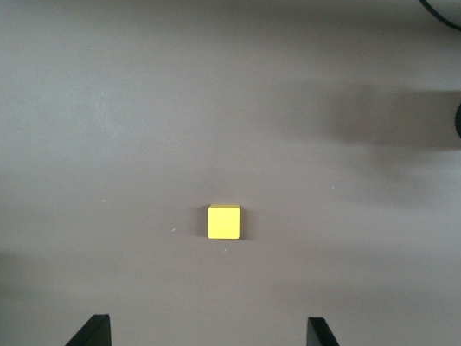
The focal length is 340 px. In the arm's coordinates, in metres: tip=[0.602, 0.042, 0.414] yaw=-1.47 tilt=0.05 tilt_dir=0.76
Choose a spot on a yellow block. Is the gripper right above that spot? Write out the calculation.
Yellow block: at (223, 215)
Going straight down, the gripper lands at: (231, 223)
Gap right in the picture ≈ -0.013 m
Gap up in the picture ≈ 0.011 m
Picture right, in the arm's axes = (cos(yaw), sin(yaw)) = (cos(-1.47), sin(-1.47)) = (0.101, -0.995)
Picture up, in the arm's axes = (-sin(yaw), cos(yaw)) = (0.995, 0.101)
Move = gap right · picture right + gap up · picture up = -0.013 · (0.101, -0.995) + 0.011 · (0.995, 0.101) = (0.010, 0.014) m
Goal = tip + move = (0.602, 0.042) + (0.010, 0.014) = (0.612, 0.056) m
Distance to move = √(0.010² + 0.014²) = 0.017 m
Lined up (within 0.02 m)? 0.017 < 0.02, so yes
